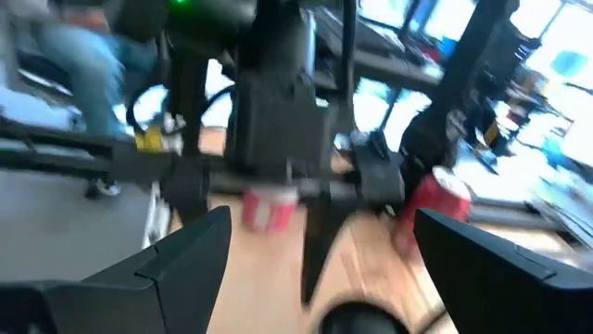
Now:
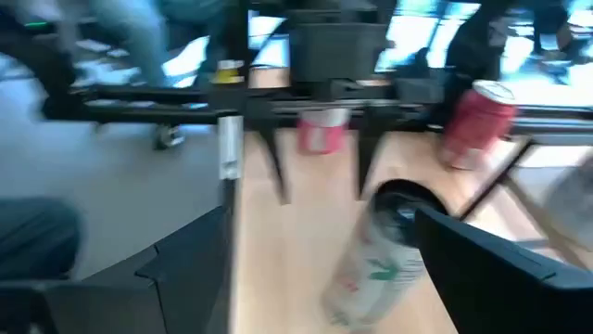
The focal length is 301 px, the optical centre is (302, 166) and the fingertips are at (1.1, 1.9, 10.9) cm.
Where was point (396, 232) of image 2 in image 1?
out of view
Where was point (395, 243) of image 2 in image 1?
out of view
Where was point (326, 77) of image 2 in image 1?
[275, 157]
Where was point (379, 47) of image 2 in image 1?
[339, 128]
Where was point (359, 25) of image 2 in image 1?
[319, 103]
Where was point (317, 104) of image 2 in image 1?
[263, 183]
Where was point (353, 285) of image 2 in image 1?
out of view
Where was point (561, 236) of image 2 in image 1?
out of view
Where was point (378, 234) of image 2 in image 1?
out of view
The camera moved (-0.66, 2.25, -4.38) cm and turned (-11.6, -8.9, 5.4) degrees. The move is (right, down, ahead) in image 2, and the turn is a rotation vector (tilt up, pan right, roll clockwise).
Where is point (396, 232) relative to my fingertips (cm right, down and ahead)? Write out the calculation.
Match in image 1: out of view, so can't triangulate
Depth ~ 17.5 cm
Right of the camera = (x - centre x) * depth / focal length = (396 - 302) * 17.5 / 301 = 5.5 cm
Down from the camera = (y - centre y) * depth / focal length = (232 - 166) * 17.5 / 301 = 3.8 cm
From the fingertips = (right, down, depth) - fingertips = (5.5, 3.8, 17.5) - (1.1, 1.9, 10.9) = (4.4, 1.9, 6.6) cm
Would closing now pinch that exact spot? no
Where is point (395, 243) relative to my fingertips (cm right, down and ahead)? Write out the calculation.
Match in image 1: out of view, so can't triangulate
Depth ~ 17.5 cm
Right of the camera = (x - centre x) * depth / focal length = (395 - 302) * 17.5 / 301 = 5.4 cm
Down from the camera = (y - centre y) * depth / focal length = (243 - 166) * 17.5 / 301 = 4.5 cm
From the fingertips = (right, down, depth) - fingertips = (5.4, 4.5, 17.5) - (1.1, 1.9, 10.9) = (4.3, 2.6, 6.6) cm
Would closing now pinch that exact spot? no
